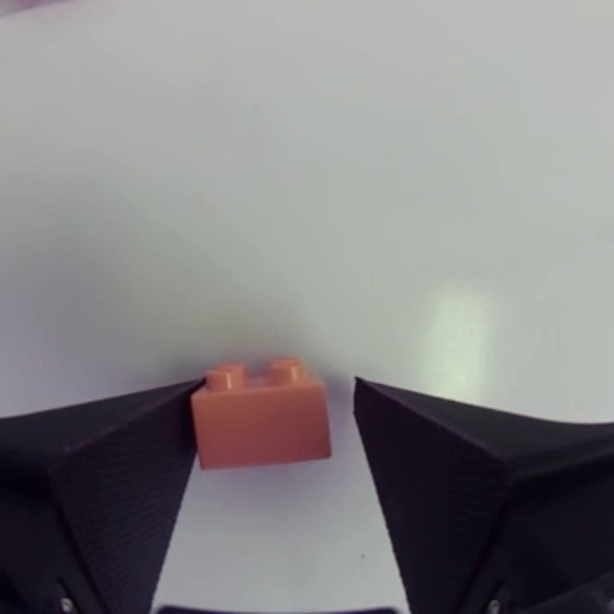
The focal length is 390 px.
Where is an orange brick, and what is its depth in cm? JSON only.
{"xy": [263, 418], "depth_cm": 9.8}
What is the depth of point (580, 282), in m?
0.126
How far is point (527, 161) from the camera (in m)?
0.130
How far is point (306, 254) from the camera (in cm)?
12.2
